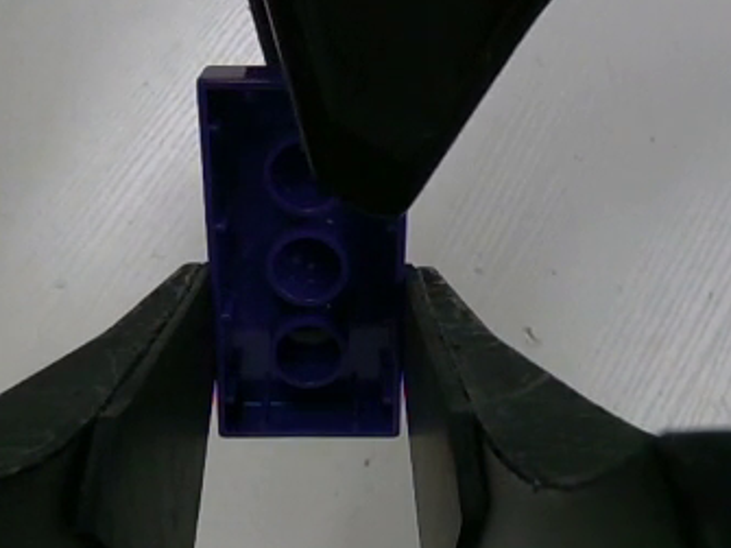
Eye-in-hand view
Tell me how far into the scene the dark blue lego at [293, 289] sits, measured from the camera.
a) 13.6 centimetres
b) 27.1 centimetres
a
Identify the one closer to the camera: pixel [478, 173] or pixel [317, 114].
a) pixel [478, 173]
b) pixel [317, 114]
b
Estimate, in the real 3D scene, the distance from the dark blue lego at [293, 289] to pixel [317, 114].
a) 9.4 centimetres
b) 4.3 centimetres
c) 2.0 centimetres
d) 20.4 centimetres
b
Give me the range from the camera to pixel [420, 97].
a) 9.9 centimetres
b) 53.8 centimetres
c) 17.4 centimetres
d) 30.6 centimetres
a
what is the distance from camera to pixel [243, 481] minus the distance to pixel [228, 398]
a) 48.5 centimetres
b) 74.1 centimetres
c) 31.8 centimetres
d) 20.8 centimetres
d
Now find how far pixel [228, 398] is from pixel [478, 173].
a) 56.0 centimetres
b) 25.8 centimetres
b
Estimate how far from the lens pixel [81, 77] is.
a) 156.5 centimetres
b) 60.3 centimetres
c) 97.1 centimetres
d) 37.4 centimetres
d
